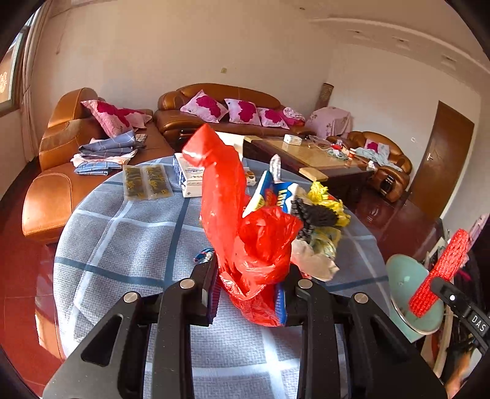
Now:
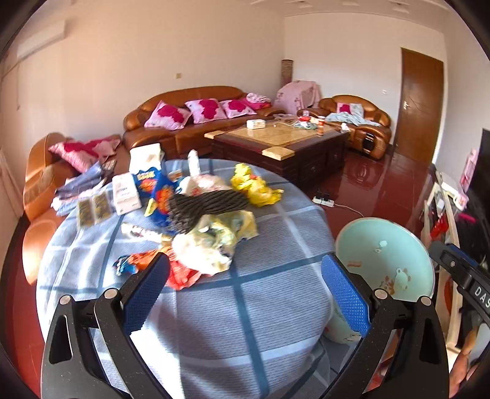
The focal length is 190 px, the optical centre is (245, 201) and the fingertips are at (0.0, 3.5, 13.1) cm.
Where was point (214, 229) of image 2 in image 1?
[319, 240]
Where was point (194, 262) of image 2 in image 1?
[311, 268]
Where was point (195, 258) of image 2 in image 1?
[313, 264]
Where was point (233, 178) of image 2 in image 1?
[309, 194]
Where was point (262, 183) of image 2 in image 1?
[342, 206]
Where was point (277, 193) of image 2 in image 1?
[347, 218]
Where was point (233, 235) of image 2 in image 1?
[334, 248]
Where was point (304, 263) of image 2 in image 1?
[372, 281]
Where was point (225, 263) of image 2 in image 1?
[333, 273]
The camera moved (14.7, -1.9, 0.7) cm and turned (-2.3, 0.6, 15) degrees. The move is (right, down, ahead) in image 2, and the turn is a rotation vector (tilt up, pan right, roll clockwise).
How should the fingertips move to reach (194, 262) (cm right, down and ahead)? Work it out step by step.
In image 1: (311, 268)
Lens distortion: too large to triangulate
Estimated depth ≈ 19.5 cm
Right of the camera ≈ -5.6 cm
Down from the camera ≈ 6.6 cm
Offset = (right, down, depth) - fingertips = (-5.6, 6.6, 19.5) - (0.0, 3.5, 13.1) = (-5.6, 3.1, 6.4) cm
Between the fingers? no
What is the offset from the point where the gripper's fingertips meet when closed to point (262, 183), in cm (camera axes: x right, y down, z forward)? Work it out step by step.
In image 1: (342, 206)
Lens distortion: too large to triangulate
Estimated depth ≈ 32.5 cm
Right of the camera = (x - centre x) * depth / focal length = (262 - 245) * 32.5 / 190 = 2.9 cm
Down from the camera = (y - centre y) * depth / focal length = (183 - 201) * 32.5 / 190 = -3.1 cm
Offset = (right, down, depth) - fingertips = (2.9, -3.1, 32.5) - (0.0, 3.5, 13.1) = (2.9, -6.6, 19.4) cm
Between the fingers? no
